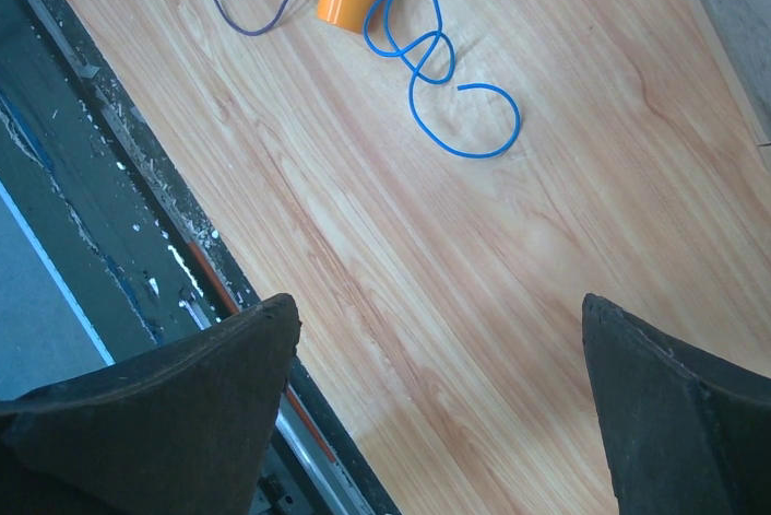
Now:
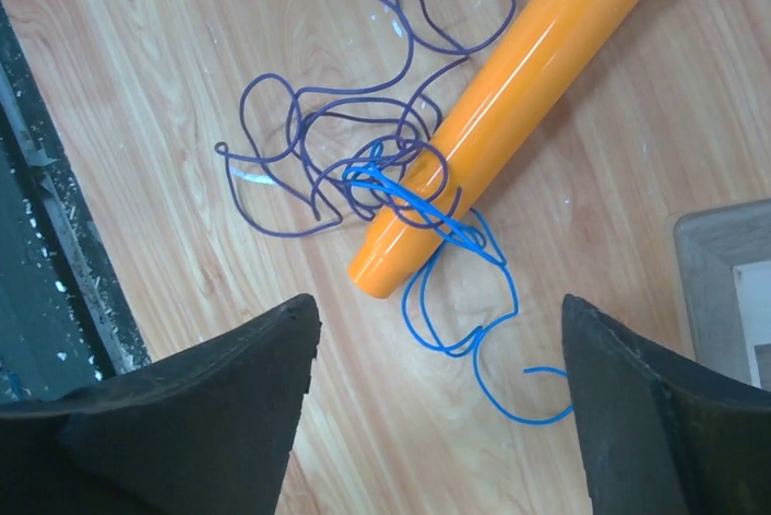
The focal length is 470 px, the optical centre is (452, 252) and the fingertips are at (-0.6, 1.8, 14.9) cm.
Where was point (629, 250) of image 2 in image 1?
out of view
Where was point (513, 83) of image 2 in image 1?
out of view
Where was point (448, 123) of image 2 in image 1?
out of view
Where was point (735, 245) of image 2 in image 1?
out of view
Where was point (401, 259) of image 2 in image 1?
out of view
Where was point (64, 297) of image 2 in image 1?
[126, 174]
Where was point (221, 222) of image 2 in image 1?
[219, 47]
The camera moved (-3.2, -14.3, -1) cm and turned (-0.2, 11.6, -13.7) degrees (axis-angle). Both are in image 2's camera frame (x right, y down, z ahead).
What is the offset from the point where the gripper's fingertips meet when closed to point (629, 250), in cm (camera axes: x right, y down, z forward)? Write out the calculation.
In image 1: out of view, so can't triangulate
Depth by eye: about 21.5 cm
Right of the camera = (x - centre x) * depth / focal length = (629 - 452) * 21.5 / 470 = 8.1 cm
Down from the camera = (y - centre y) * depth / focal length = (250 - 252) * 21.5 / 470 = -0.1 cm
Offset = (right, down, depth) - fingertips = (8.1, -0.1, 21.5) - (-0.6, 1.8, 14.9) = (8.7, -1.9, 6.6) cm
Between the fingers? no
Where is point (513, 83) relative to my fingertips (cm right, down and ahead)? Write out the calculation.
In image 1: out of view, so can't triangulate
Depth by eye: about 18.4 cm
Right of the camera = (x - centre x) * depth / focal length = (513 - 452) * 18.4 / 470 = 2.4 cm
Down from the camera = (y - centre y) * depth / focal length = (83 - 252) * 18.4 / 470 = -6.6 cm
Offset = (right, down, depth) - fingertips = (2.4, -6.6, 18.4) - (-0.6, 1.8, 14.9) = (3.0, -8.4, 3.5) cm
Between the fingers? no
